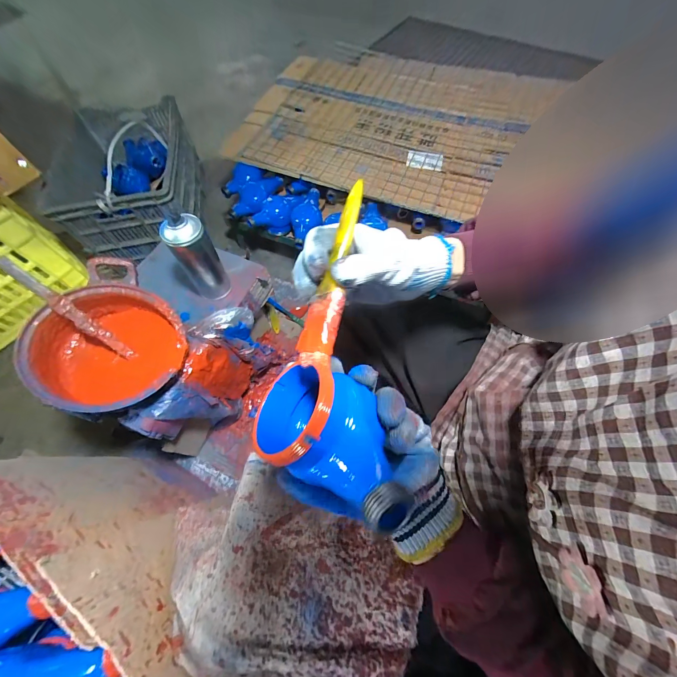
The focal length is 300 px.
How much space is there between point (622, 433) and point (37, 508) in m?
0.56

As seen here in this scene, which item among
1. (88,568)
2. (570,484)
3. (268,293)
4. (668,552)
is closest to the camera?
(668,552)

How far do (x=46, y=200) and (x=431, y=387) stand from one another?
1.08 m

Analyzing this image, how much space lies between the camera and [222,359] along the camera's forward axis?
57.7 cm

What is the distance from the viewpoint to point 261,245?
981mm

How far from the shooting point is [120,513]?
0.41m

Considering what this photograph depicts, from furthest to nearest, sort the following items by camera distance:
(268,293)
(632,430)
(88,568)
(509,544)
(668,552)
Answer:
(268,293) > (88,568) > (509,544) > (632,430) > (668,552)

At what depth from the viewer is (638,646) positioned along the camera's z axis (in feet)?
0.53

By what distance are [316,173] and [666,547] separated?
92.2 cm

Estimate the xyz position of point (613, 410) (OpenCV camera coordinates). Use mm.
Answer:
(190, 50, 205)

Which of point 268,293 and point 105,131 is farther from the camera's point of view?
point 105,131

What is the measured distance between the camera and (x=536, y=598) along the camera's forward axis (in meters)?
0.24

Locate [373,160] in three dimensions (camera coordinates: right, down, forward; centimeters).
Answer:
(10.4, -52.8, 87.7)

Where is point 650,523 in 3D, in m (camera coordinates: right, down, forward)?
(0.174, 0.103, 0.165)

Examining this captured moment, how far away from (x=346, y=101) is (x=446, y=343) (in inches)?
39.68

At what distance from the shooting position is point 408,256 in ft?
0.90

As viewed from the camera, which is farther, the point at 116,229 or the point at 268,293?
the point at 116,229

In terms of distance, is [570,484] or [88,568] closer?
[570,484]

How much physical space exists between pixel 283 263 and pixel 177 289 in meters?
0.43

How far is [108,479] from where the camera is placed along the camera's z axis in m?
0.46

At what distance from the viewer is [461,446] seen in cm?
36.3

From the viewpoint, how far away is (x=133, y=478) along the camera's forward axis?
0.51 meters

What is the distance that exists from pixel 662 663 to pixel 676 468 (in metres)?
0.10
